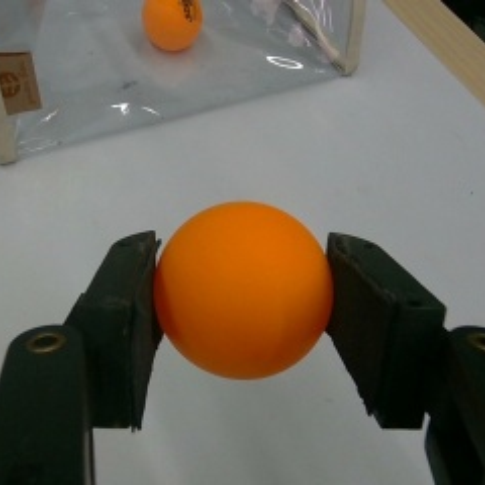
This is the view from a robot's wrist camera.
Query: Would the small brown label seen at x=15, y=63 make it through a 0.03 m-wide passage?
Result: yes
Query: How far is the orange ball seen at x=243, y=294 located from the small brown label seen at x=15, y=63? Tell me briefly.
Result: 0.192 m
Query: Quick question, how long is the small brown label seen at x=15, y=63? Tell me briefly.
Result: About 0.027 m.
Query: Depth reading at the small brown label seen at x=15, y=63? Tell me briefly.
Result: Around 0.209 m.
